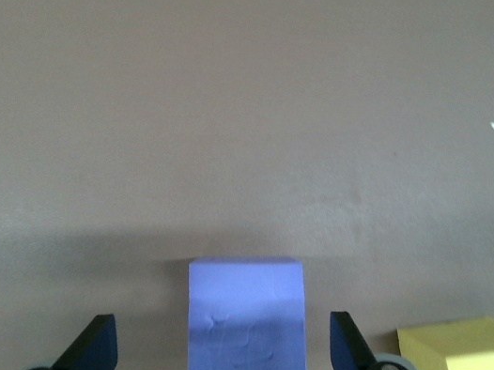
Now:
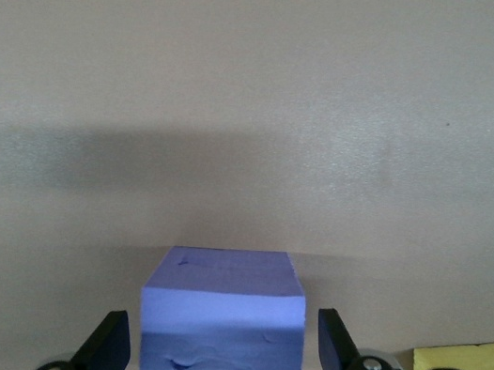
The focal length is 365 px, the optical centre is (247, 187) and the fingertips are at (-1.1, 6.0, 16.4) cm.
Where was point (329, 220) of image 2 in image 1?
[317, 228]
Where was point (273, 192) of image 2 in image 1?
[272, 210]
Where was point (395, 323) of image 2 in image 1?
[379, 307]
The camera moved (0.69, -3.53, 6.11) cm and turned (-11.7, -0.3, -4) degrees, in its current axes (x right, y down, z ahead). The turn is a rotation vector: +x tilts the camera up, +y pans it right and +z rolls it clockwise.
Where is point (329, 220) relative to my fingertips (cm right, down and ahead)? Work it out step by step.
Same point in image 1: (317, 228)
Lens distortion: small
With the camera's turn undone = (317, 228) rotated by (11.7, 0.3, 4) degrees = (318, 158)
Parallax in y = 158 − 220 = -62 px
Pixels from centre = 158 − 187 = -29 px
Depth = (focal length × move down − pixels from centre × move ahead) ÷ parallax = (365 × (-3.53) − (-29) × 6.11) ÷ (-62) = (-1288.45 − (-177.19)) ÷ (-62) = -1111.26 ÷ (-62) = 17.9 cm
Right of the camera = (x − centre x) × depth ÷ focal length = (329 − 247) × 17.9 ÷ 365 = 4.0 cm
Down from the camera = (y − centre y) × depth ÷ focal length = (220 − 187) × 17.9 ÷ 365 = 1.6 cm
Offset = (right, down, depth) − fingertips = (4.0, 1.6, 17.9) − (-1.1, 6.0, 16.4) = (5.1, -4.4, 1.5) cm
Between the fingers? no
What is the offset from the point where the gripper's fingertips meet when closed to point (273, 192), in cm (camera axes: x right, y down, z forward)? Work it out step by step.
Same point in image 1: (272, 210)
Lens distortion: small
With the camera's turn undone = (272, 210) rotated by (11.7, 0.3, 4) degrees = (275, 137)
Parallax in y = 137 − 192 = -55 px
Pixels from centre = 137 − 187 = -50 px
Depth = (focal length × move down − pixels from centre × move ahead) ÷ parallax = (365 × (-3.53) − (-50) × 6.11) ÷ (-55) = (-1288.45 − (-305.5)) ÷ (-55) = -982.95 ÷ (-55) = 17.9 cm
Right of the camera = (x − centre x) × depth ÷ focal length = (273 − 247) × 17.9 ÷ 365 = 1.3 cm
Down from the camera = (y − centre y) × depth ÷ focal length = (192 − 187) × 17.9 ÷ 365 = 0.2 cm
Offset = (right, down, depth) − fingertips = (1.3, 0.2, 17.9) − (-1.1, 6.0, 16.4) = (2.4, -5.8, 1.5) cm
Between the fingers? no
